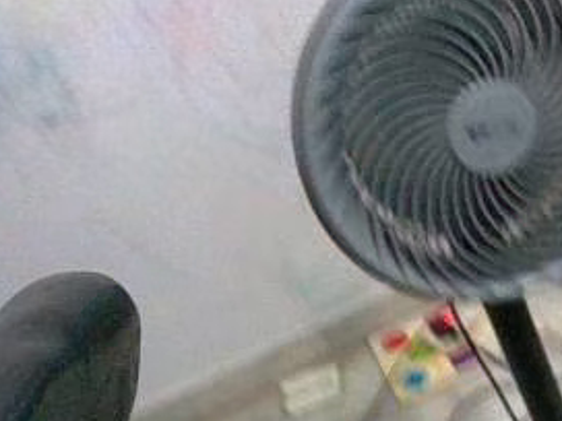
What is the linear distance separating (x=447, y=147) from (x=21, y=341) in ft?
1.69

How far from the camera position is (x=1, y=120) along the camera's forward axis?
129.3 centimetres

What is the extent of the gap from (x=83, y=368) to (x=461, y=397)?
1.26 metres

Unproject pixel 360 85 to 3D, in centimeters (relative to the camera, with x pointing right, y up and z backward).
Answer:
(5.3, 8.2, -55.9)

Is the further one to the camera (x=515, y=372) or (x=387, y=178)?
(x=515, y=372)

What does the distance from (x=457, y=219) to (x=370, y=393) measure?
2.764ft

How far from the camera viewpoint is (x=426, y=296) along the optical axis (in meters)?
0.60

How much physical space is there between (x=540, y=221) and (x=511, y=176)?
44 millimetres

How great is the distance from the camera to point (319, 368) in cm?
148.3

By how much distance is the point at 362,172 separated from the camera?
573mm

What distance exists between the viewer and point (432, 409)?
127.7 centimetres

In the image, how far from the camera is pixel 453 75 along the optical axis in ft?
1.84

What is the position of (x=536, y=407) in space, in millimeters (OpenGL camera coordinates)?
(248, -193, -786)

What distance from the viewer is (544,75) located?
569mm

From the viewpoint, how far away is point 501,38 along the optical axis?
0.56 m

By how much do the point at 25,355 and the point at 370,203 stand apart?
1.677 feet

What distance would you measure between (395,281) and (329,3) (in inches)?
7.72

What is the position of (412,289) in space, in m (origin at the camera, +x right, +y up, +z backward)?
(0.095, -0.058, -0.596)

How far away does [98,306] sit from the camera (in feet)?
0.30
